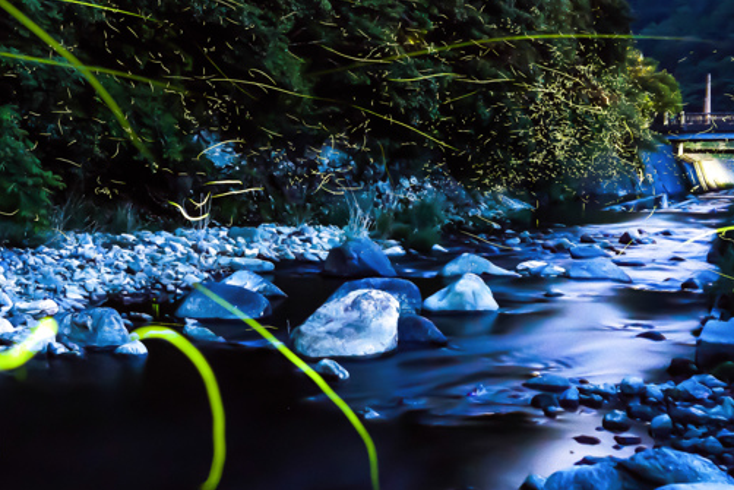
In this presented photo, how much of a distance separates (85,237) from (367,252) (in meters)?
2.97

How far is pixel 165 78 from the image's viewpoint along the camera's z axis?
34.7 ft

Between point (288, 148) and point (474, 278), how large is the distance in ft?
17.7

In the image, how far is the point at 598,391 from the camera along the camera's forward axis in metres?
5.35

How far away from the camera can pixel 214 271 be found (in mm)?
9081

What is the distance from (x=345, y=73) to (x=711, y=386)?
9477mm

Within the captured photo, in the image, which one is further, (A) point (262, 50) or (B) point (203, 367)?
(A) point (262, 50)

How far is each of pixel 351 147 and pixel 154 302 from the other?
7.28 m

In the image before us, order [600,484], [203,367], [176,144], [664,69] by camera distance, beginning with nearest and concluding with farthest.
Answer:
[600,484] → [203,367] → [176,144] → [664,69]

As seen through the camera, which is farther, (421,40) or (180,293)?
(421,40)

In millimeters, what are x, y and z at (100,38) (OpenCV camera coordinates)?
(-2873, -2216, 9621)

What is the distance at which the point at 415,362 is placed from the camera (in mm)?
6272

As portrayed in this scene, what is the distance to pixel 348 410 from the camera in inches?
204

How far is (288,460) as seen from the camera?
4.42 metres

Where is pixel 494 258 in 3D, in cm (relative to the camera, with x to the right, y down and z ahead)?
(157, 14, 1199)

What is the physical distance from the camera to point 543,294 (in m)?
9.11

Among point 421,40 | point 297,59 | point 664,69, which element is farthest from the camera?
point 664,69

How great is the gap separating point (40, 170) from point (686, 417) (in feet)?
18.4

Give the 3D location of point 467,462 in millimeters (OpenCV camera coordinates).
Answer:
(435, 969, 4379)

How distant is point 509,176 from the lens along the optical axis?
18.7 m

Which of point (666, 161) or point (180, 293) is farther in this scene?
point (666, 161)

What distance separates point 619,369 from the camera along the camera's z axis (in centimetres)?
611

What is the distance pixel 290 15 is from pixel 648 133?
17.0 metres
